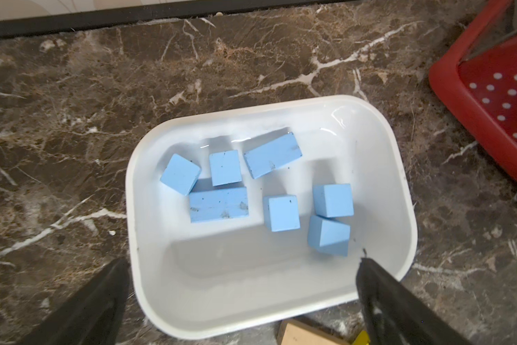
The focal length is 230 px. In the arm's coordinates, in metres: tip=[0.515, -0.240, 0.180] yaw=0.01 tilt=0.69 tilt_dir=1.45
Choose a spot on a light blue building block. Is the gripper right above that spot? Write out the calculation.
Light blue building block: at (329, 233)
Going straight down, the gripper lands at: (228, 224)
Offset right in the image ≈ 0.098 m
Offset up in the image ≈ -0.007 m
Image right, in the arm's axes = (cos(yaw), sin(yaw)) = (cos(0.01), sin(0.01)) = (1.000, 0.010)
Image up, in the arm's axes = (-sin(yaw), cos(yaw)) = (-0.010, 1.000)
Move = offset right × image right + offset up × image up = 0.098 × (1.000, 0.010) + (-0.007) × (-0.010, 1.000) = (0.098, -0.006) m
New position = tip + move = (0.515, -0.240) + (0.098, -0.006) = (0.613, -0.246) m
Length of the move = √(0.098² + (-0.006)²) = 0.098 m
Lined up (within 0.02 m)? 0.098 ≥ 0.02, so no
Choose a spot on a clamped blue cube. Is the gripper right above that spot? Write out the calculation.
Clamped blue cube: at (333, 200)
Going straight down, the gripper lands at: (228, 224)
Offset right in the image ≈ 0.105 m
Offset up in the image ≈ 0.023 m
Image right, in the arm's axes = (cos(yaw), sin(yaw)) = (cos(0.01), sin(0.01)) = (1.000, 0.010)
Image up, in the arm's axes = (-sin(yaw), cos(yaw)) = (-0.010, 1.000)
Move = offset right × image right + offset up × image up = 0.105 × (1.000, 0.010) + 0.023 × (-0.010, 1.000) = (0.105, 0.024) m
New position = tip + move = (0.515, -0.240) + (0.105, 0.024) = (0.620, -0.216) m
Length of the move = √(0.105² + 0.024²) = 0.108 m
Lined up (within 0.02 m)? 0.108 ≥ 0.02, so no
